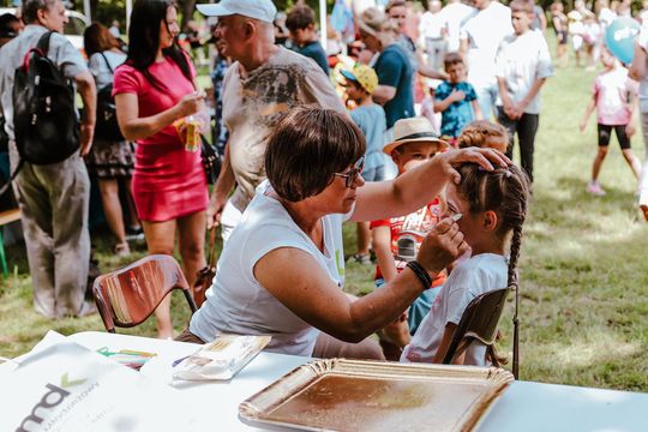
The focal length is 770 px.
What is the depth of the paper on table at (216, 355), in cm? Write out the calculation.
Edge pixels: (185, 380), (264, 335)
True size ≈ 20.1 cm
Size in the image = √((264 - 185)² + (380 - 335)²) = 91 px
Depth = focal length · true size / size in the image = 770 · 20.1 / 91 = 170.1 cm
